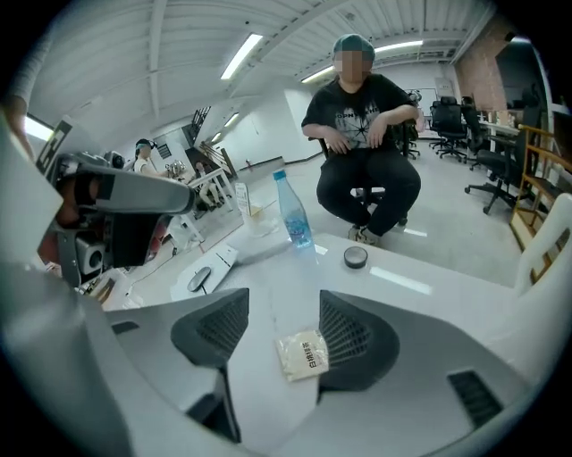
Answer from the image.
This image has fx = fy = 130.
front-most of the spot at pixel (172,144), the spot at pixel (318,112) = the spot at pixel (318,112)
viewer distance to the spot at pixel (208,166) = 292.3 centimetres
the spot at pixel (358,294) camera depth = 23.6 centimetres
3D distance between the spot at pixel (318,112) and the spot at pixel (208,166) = 319.3 centimetres
